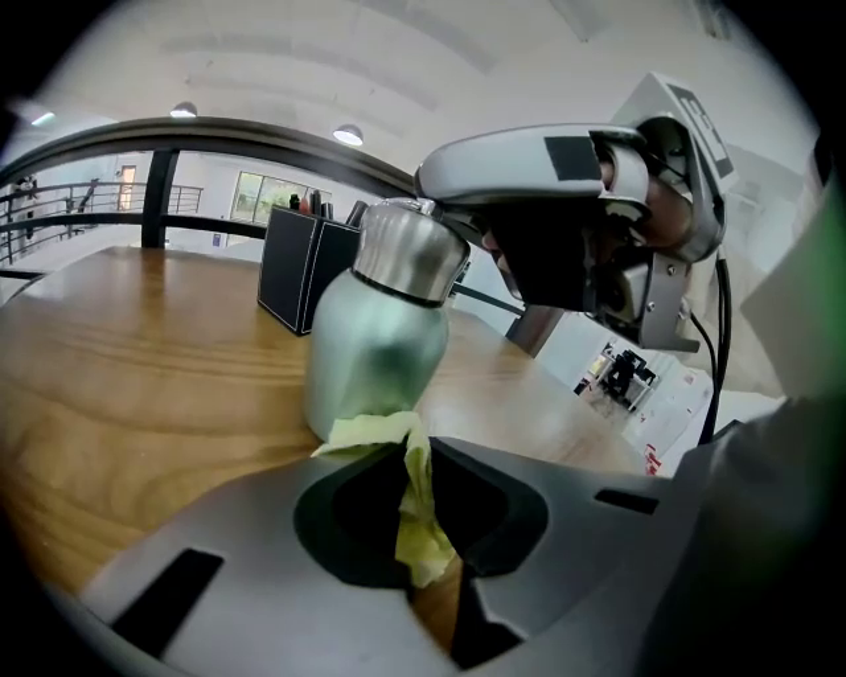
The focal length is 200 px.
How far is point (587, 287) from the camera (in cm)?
10.5
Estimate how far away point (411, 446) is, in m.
0.096
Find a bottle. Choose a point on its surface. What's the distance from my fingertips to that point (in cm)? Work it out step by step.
Where the fingertips would meet: pixel (434, 429), depth ≈ 11.0 cm
Bottle: pixel (380, 329), depth ≈ 8.0 cm
Ahead = object depth - fingertip depth = 8.0 - 11.0 = -3.0 cm
Right of the fingertips ≈ -2.5 cm
Down from the fingertips ≈ -5.7 cm
Straight-line distance = √(ahead² + right² + down²) = √((-3.0)² + (-2.5)² + (-5.7)²) = 6.9 cm
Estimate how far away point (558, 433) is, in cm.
22.1
